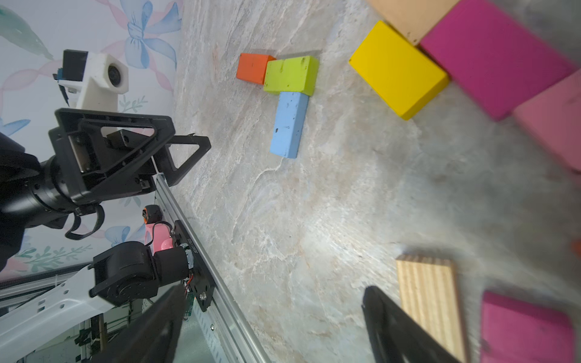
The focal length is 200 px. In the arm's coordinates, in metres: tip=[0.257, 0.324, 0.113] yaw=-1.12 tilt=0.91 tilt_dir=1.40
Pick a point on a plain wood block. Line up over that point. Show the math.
Plain wood block: at (430, 298)
Where the gripper would land: (369, 250)
Error right in the image ≈ 0.042 m
Error up in the image ≈ -0.016 m
Image right, in the arm's axes = (cos(yaw), sin(yaw)) = (cos(-1.12), sin(-1.12)) = (0.436, -0.900)
Image up, in the arm's axes = (-sin(yaw), cos(yaw)) = (0.900, 0.436)
Move = error right × image right + error up × image up = 0.042 × (0.436, -0.900) + (-0.016) × (0.900, 0.436) = (0.004, -0.045) m
New position = tip + move = (0.257, 0.324) + (0.004, -0.045) = (0.261, 0.279) m
Length of the move = √(0.004² + (-0.045)²) = 0.045 m
Lined up to begin with (within 0.02 m)? 0.045 ≥ 0.02, so no
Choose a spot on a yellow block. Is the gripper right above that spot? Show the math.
Yellow block: at (397, 68)
Where the gripper would land: (369, 250)
Error right in the image ≈ 0.025 m
Error up in the image ≈ 0.122 m
Image right, in the arm's axes = (cos(yaw), sin(yaw)) = (cos(-1.12), sin(-1.12)) = (0.436, -0.900)
Image up, in the arm's axes = (-sin(yaw), cos(yaw)) = (0.900, 0.436)
Move = error right × image right + error up × image up = 0.025 × (0.436, -0.900) + 0.122 × (0.900, 0.436) = (0.121, 0.031) m
New position = tip + move = (0.257, 0.324) + (0.121, 0.031) = (0.378, 0.355) m
Length of the move = √(0.121² + 0.031²) = 0.125 m
Lined up (within 0.02 m)? 0.125 ≥ 0.02, so no
